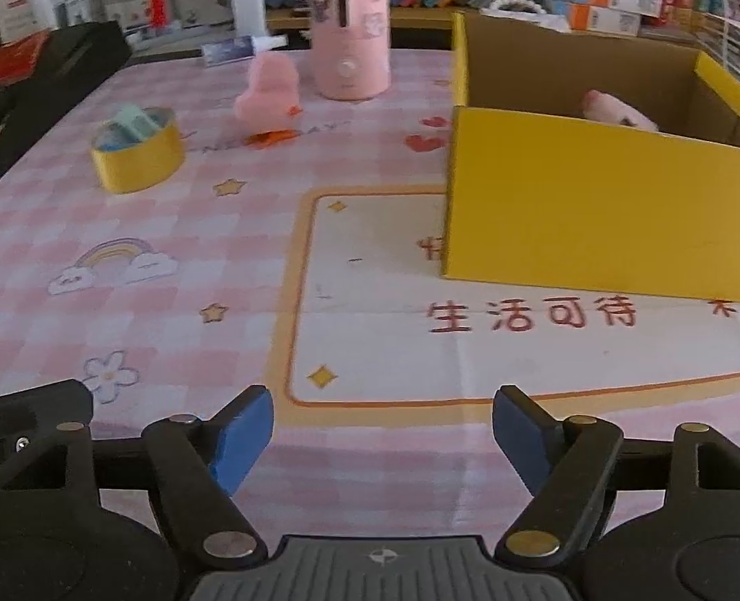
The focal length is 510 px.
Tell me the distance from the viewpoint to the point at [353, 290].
0.320 metres
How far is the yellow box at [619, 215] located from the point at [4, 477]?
0.297 metres
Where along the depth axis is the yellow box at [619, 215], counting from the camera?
0.268 metres
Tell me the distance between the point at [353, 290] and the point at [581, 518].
0.264 metres
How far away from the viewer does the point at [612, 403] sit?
0.255 metres
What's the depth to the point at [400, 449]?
0.244 metres
